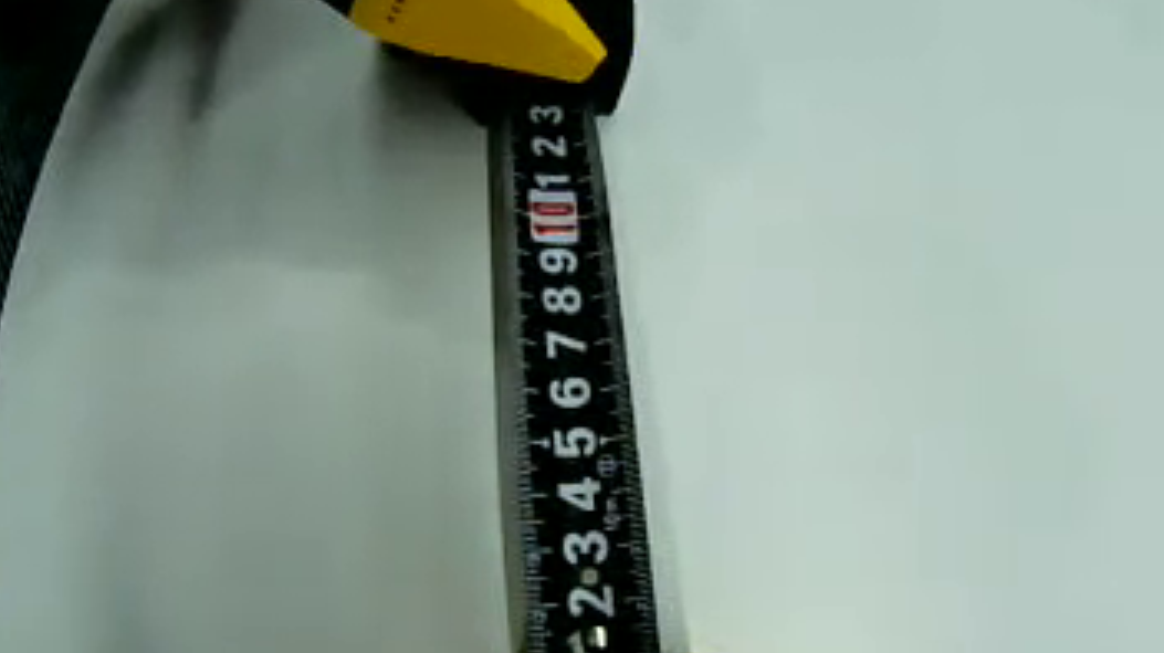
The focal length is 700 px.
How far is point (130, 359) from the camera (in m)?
0.150
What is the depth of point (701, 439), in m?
0.145
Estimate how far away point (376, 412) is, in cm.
14.7
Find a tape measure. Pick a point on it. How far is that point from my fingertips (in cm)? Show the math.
Where the fingertips would meet: at (622, 636), depth ~ 12.5 cm
Tape measure: at (575, 485), depth ~ 11.7 cm
Forward = object depth - fingertip depth = 11.7 - 12.5 = -0.8 cm
Right of the fingertips ~ -0.8 cm
Down from the fingertips ~ -3.3 cm
Distance = sqrt(forward**2 + right**2 + down**2) = sqrt((-0.8)**2 + (-0.8)**2 + (-3.3)**2) = 3.5 cm
